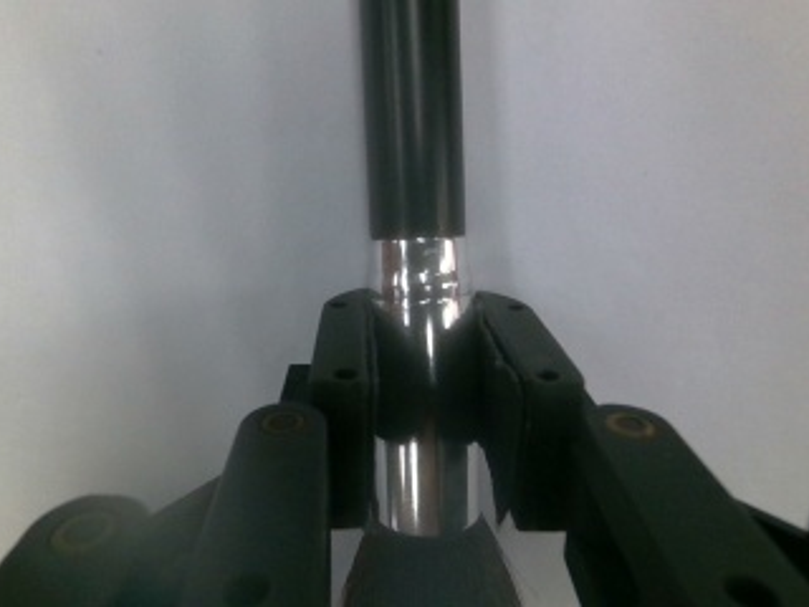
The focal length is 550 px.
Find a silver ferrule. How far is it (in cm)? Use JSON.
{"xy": [428, 453], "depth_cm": 8.5}
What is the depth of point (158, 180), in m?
0.106
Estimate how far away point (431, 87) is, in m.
0.078
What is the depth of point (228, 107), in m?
0.103
